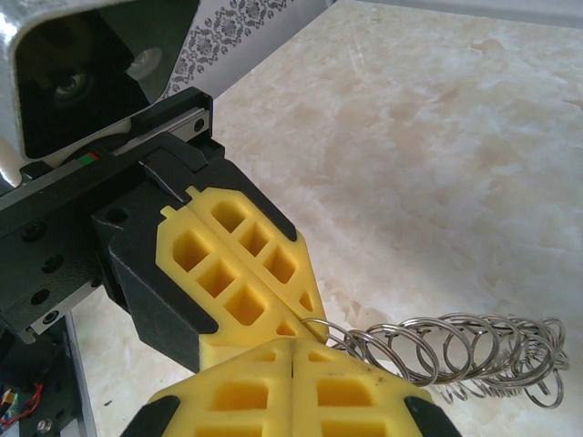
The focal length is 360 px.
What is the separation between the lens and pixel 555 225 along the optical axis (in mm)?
305

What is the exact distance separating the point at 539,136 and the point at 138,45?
0.404 m

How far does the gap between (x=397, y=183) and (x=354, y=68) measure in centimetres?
25.3

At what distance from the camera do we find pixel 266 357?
8.1 centimetres

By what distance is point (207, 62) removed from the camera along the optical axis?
68.6 cm

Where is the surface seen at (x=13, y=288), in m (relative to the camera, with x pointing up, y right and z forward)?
(-0.018, -0.077, 0.098)

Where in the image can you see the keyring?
(455, 350)

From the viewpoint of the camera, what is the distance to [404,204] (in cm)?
37.7

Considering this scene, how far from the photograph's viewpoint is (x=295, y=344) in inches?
3.36

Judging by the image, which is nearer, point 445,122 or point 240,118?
point 445,122

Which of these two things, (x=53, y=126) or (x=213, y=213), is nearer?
(x=53, y=126)

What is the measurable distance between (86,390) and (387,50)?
61.1 cm

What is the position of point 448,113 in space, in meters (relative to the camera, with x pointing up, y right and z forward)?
(0.131, 0.188, 0.426)

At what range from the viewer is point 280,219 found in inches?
4.92

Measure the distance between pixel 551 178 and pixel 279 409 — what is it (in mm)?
370

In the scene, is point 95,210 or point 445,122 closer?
point 95,210

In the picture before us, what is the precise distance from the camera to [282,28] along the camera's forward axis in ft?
2.409

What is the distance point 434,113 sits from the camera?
0.436 meters
